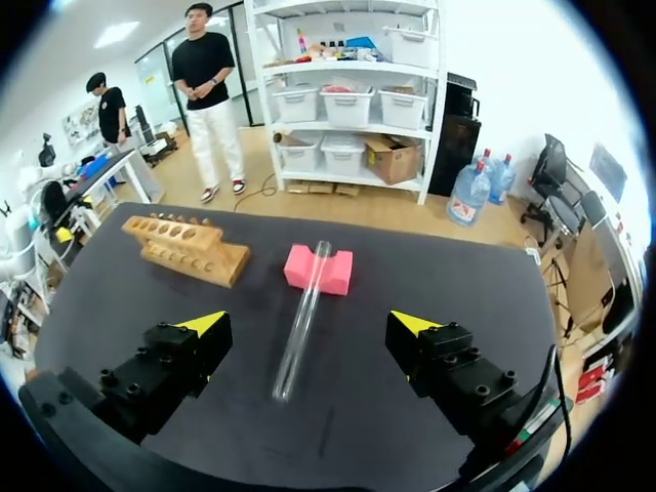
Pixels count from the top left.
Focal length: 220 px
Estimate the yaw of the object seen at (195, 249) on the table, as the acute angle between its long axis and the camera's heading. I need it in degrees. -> 77°
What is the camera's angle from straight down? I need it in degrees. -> 40°
